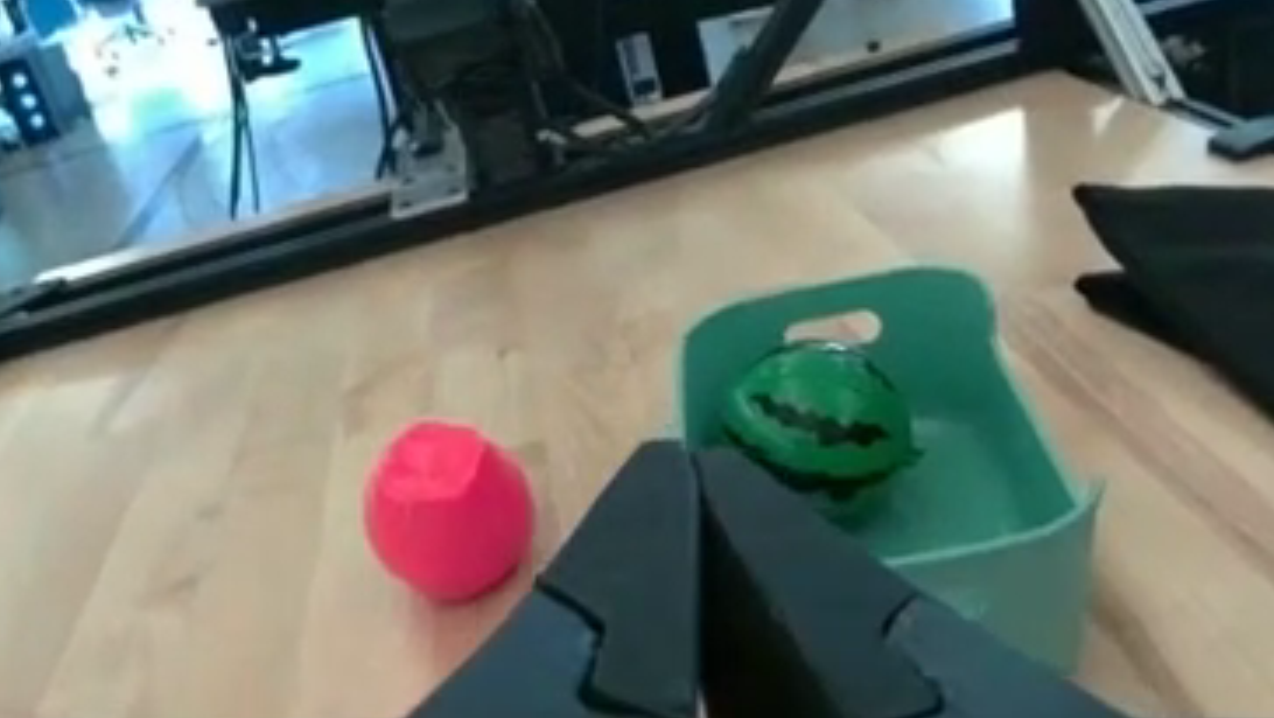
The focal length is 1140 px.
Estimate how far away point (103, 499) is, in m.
0.517
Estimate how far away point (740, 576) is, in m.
0.082
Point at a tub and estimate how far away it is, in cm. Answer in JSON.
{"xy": [904, 464], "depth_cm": 35.8}
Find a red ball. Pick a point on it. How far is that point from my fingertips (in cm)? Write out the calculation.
Where the fingertips would meet: pixel (702, 507), depth: about 11.0 cm
Red ball: pixel (446, 513), depth: about 36.4 cm
Forward = object depth - fingertip depth = 36.4 - 11.0 = 25.4 cm
Right of the fingertips: about -5.9 cm
Down from the fingertips: about 4.7 cm
Straight-line distance = sqrt(forward^2 + right^2 + down^2) = sqrt(25.4^2 + (-5.9)^2 + 4.7^2) = 26.5 cm
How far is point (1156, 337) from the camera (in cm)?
42.0
